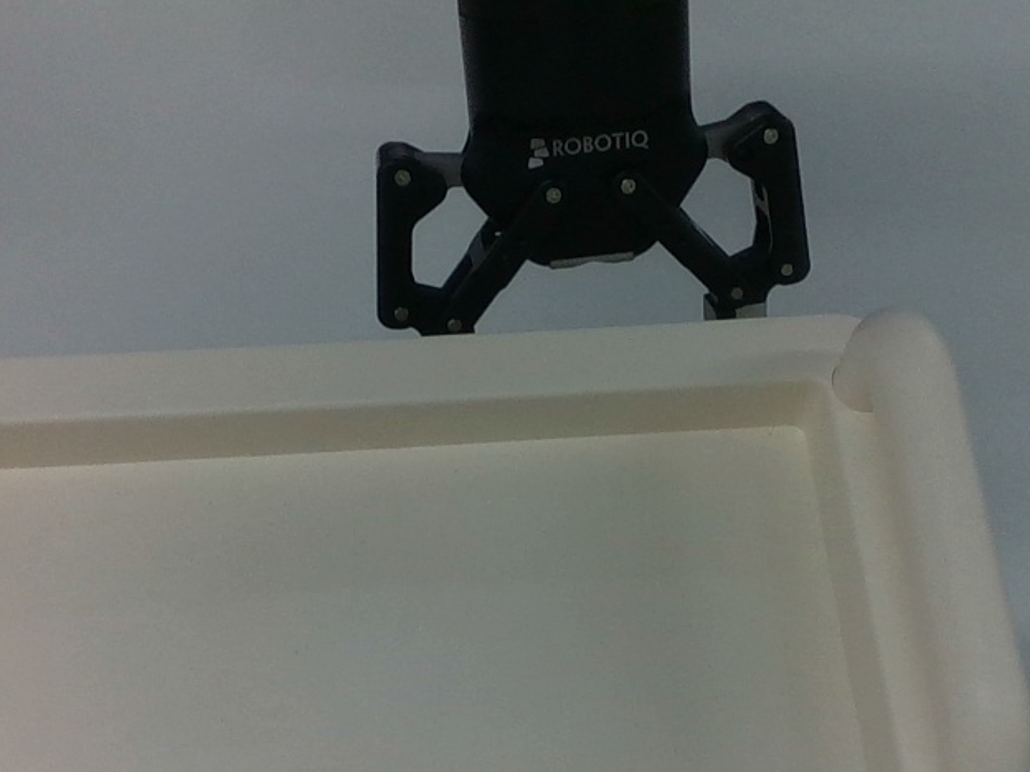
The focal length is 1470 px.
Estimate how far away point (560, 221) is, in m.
0.499
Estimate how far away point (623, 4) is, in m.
0.445
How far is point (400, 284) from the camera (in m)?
0.502
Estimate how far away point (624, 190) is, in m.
0.488
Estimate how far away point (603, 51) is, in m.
0.450
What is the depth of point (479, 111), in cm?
47.7
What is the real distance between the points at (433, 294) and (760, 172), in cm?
12.0
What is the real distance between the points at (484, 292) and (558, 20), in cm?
9.9
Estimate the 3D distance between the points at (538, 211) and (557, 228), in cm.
1.4
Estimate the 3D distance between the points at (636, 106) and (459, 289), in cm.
8.9
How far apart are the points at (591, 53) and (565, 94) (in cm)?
1.5
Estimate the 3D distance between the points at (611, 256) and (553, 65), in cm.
7.8
